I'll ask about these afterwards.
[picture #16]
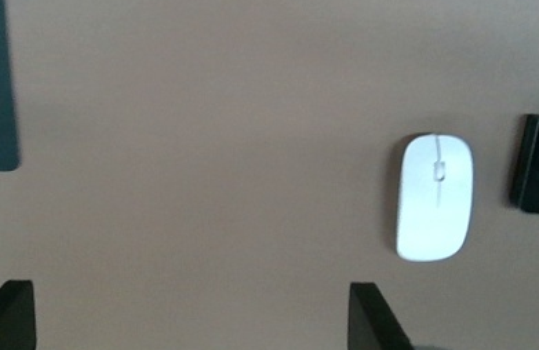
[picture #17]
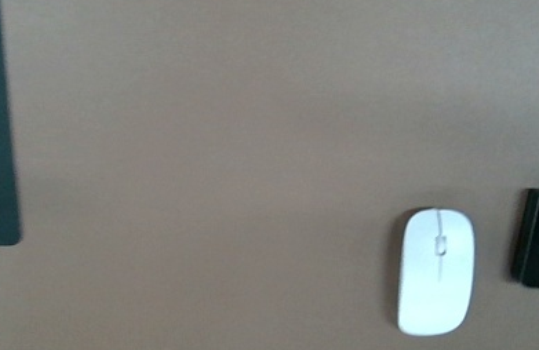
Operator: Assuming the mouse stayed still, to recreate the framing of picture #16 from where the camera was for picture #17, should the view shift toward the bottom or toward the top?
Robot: Toward the bottom
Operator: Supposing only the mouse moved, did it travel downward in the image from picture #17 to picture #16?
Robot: No
